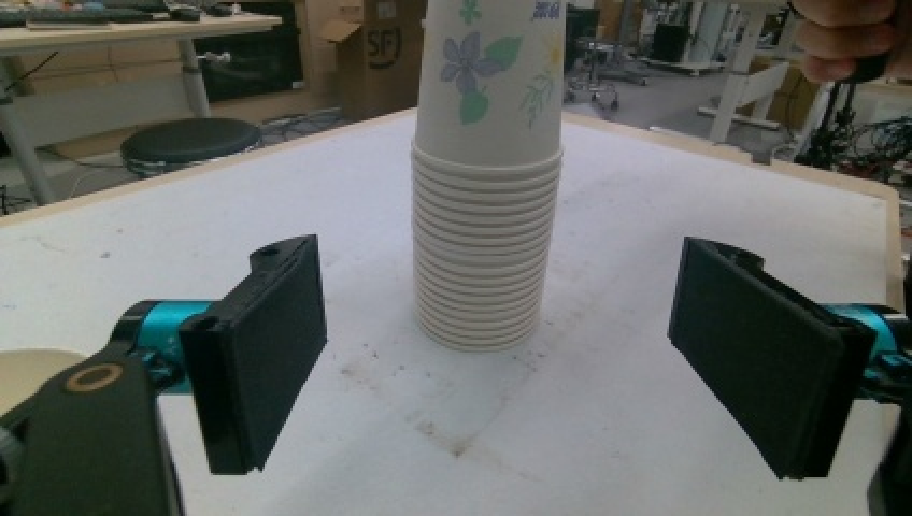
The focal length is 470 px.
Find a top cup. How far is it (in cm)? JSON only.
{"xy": [491, 61], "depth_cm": 17.6}
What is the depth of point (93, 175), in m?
1.940
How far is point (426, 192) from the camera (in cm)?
21.2
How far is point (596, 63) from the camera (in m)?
3.668
